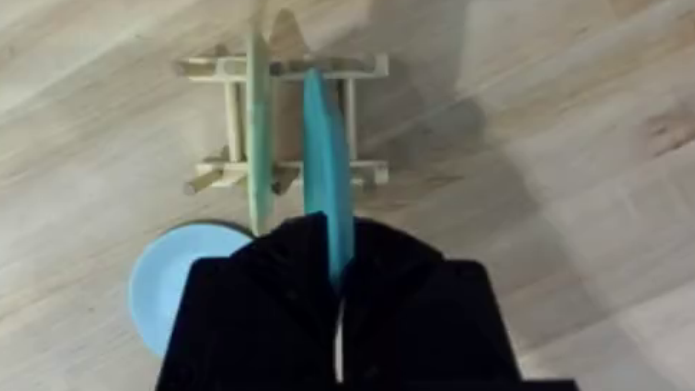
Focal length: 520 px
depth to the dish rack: 34.6 centimeters
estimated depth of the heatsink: Not in view
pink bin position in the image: Pink bin not visible
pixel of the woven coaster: No woven coaster in view
